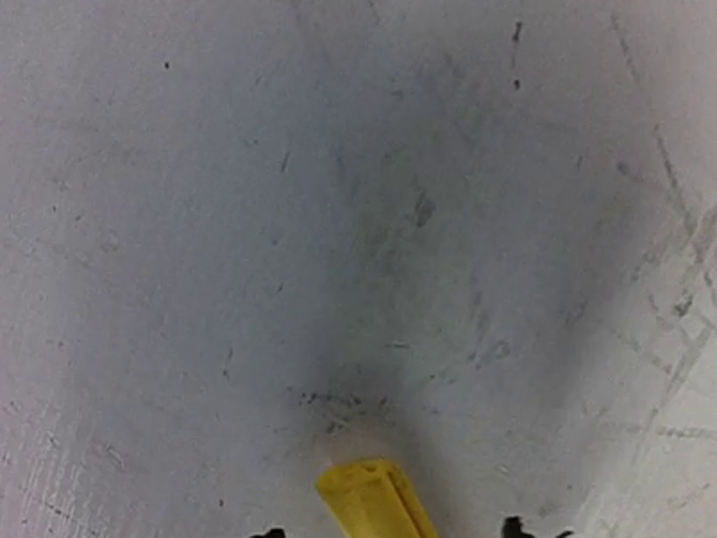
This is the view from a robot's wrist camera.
For this image, determine the depth of the spot at pixel (449, 126). [millimetres] Roughly is fine. Answer in JSON.
=> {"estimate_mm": 104}
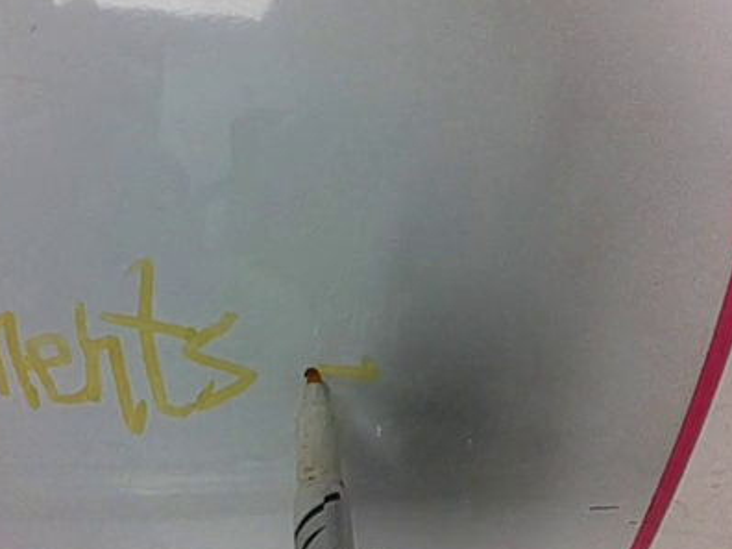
For this image, determine the depth of the spot at pixel (366, 17). [millimetres] Roughly is fine. Answer in JSON.
=> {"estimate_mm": 111}
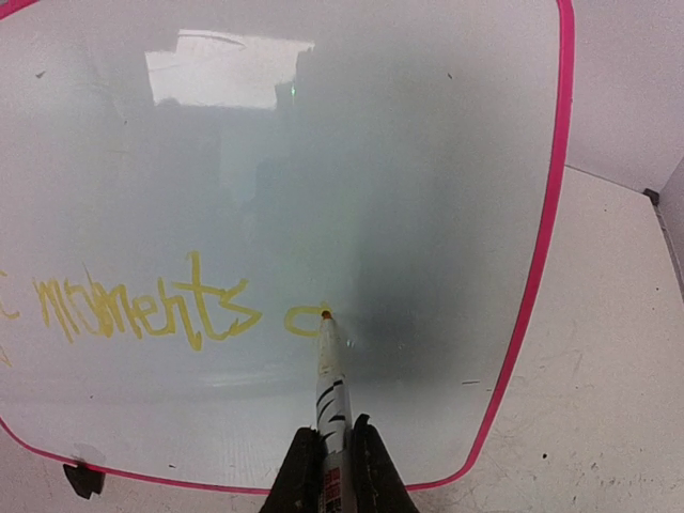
For this image, determine the depth of the spot at pixel (113, 310). [millimetres] Roughly is fine. Answer in JSON.
=> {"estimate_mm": 144}
